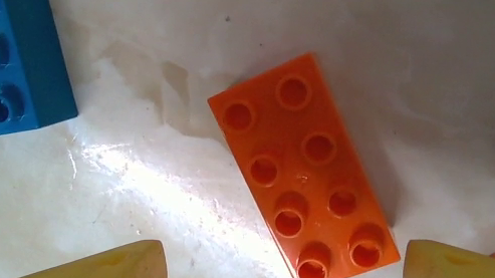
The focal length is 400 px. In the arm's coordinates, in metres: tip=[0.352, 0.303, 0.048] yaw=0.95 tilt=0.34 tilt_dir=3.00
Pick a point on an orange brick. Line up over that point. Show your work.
Orange brick: pixel (278, 118)
Spot straight below the gripper: (293, 228)
Gap right in the image: about -0.004 m
Gap up in the image: about 0.031 m
Image right, in the arm's axes = (cos(yaw), sin(yaw)) = (cos(0.95), sin(0.95)) = (0.582, 0.813)
Image up, in the arm's axes = (-sin(yaw), cos(yaw)) = (-0.813, 0.582)
Move = gap right * image right + gap up * image up = -0.004 * (0.582, 0.813) + 0.031 * (-0.813, 0.582) = (-0.028, 0.015) m
Goal = tip + move = (0.352, 0.303) + (-0.028, 0.015) = (0.324, 0.318) m
Length of the move = sqrt((-0.028)^2 + 0.015^2) = 0.032 m
Lined up to begin with (within 0.02 m)? 0.032 >= 0.02, so no
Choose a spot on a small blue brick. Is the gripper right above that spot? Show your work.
Small blue brick: pixel (15, 83)
Spot straight below the gripper: (293, 228)
Gap right in the image: about -0.082 m
Gap up in the image: about 0.039 m
Image right, in the arm's axes = (cos(yaw), sin(yaw)) = (cos(0.95), sin(0.95)) = (0.582, 0.813)
Image up, in the arm's axes = (-sin(yaw), cos(yaw)) = (-0.813, 0.582)
Move = gap right * image right + gap up * image up = -0.082 * (0.582, 0.813) + 0.039 * (-0.813, 0.582) = (-0.079, -0.044) m
Goal = tip + move = (0.352, 0.303) + (-0.079, -0.044) = (0.273, 0.259) m
Length of the move = sqrt((-0.079)^2 + (-0.044)^2) = 0.090 m
Lined up (within 0.02 m)? 0.090 >= 0.02, so no
